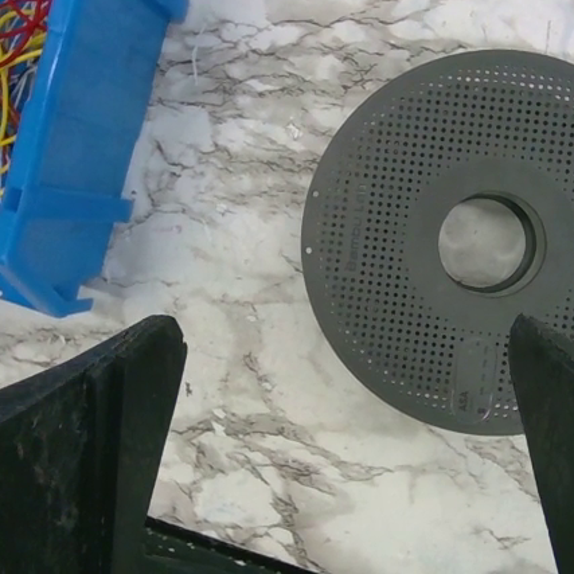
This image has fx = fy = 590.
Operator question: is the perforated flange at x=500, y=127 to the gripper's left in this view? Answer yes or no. No.
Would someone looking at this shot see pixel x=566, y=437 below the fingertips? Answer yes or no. Yes.
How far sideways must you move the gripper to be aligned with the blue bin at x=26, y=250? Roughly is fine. Left: 16 centimetres.
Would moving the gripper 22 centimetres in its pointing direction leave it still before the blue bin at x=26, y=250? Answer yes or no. No.
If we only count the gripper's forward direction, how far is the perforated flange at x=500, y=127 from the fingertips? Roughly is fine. 16 centimetres.
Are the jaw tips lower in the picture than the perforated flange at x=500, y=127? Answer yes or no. Yes.
